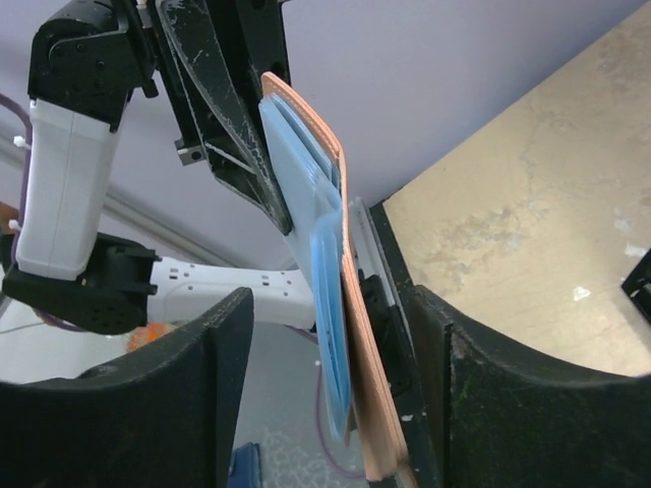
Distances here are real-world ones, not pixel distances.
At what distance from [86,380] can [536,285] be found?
506 millimetres

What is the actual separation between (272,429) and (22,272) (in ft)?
1.456

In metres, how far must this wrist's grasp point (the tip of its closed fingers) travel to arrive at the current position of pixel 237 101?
0.111

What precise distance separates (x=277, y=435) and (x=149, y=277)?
1.175ft

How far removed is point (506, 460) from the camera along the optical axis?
6.5 centimetres

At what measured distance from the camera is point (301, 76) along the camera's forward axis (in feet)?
1.977

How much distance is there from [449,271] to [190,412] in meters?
0.535

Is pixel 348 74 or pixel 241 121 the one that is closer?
pixel 241 121

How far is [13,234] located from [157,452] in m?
0.397

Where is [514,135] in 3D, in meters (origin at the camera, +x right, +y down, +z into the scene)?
(0.280, -0.175, 0.611)

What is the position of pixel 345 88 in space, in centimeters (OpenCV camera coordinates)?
(2.0, -25.2, 62.4)

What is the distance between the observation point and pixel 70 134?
0.292 meters

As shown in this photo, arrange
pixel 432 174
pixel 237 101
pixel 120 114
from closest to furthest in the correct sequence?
pixel 237 101
pixel 120 114
pixel 432 174

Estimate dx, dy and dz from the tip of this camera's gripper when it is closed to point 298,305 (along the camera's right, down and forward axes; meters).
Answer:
(-0.040, 0.052, 0.333)

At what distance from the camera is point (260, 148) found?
198 mm

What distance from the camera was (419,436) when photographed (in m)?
0.484

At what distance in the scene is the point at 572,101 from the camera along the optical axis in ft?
1.863

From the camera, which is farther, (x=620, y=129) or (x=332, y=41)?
(x=332, y=41)

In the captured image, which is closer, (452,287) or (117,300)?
(117,300)

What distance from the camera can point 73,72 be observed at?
10.19 inches

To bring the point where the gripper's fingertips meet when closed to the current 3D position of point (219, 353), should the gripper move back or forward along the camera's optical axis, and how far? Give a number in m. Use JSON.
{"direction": "back", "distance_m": 0.055}

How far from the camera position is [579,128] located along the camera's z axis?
21.20 inches

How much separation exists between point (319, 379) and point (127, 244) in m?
0.354

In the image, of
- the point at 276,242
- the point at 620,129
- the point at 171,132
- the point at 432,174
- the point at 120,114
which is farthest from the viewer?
the point at 276,242

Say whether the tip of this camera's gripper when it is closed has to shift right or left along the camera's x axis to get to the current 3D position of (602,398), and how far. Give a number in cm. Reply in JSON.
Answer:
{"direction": "right", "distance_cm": 3.0}

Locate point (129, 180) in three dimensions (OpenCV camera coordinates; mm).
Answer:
(-349, -119, 683)

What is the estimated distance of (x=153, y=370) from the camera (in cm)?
7.2
